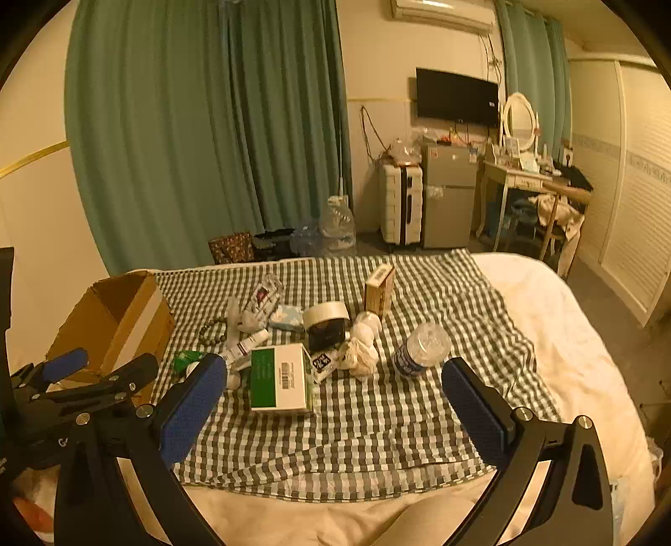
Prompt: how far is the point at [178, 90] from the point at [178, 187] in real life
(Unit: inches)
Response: approximately 24.2 inches

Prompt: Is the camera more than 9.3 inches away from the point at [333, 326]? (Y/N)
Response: Y

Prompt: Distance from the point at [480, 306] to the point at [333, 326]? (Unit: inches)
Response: approximately 12.2 inches

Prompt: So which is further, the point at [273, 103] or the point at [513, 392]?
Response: the point at [273, 103]

